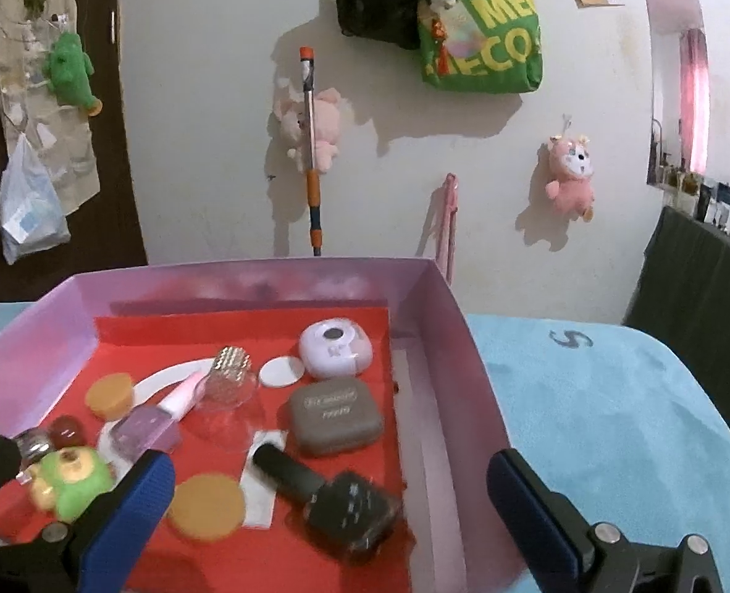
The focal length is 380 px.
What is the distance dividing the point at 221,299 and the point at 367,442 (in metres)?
0.17

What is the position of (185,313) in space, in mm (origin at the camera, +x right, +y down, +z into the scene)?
(-146, 11, 284)

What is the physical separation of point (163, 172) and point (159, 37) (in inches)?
19.39

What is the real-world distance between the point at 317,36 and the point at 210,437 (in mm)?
1100

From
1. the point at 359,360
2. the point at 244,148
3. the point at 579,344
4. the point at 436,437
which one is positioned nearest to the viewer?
the point at 436,437

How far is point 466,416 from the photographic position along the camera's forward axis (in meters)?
0.17

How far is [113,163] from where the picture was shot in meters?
1.01

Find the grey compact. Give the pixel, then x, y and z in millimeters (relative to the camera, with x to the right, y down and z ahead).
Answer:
(335, 416), at (-15, 64, 194)

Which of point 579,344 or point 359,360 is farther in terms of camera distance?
point 579,344

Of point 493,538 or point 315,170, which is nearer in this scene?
point 493,538

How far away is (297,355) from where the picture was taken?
10.70 inches

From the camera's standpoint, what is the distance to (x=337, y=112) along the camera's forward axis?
962mm

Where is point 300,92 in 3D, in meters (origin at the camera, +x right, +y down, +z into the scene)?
(-0.173, -0.606, 0.989)

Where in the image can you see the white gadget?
[335, 348]

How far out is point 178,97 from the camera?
1.00m

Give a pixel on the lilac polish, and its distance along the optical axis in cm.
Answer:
(150, 425), 17.9 cm

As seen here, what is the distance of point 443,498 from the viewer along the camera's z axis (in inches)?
6.63

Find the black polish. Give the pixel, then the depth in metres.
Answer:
(329, 496), 0.147 metres

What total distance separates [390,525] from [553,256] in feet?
3.91

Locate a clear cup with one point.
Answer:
(224, 404)

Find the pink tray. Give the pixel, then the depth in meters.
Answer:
(453, 348), 0.205 meters

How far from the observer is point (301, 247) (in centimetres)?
121.1

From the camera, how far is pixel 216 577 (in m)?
0.12
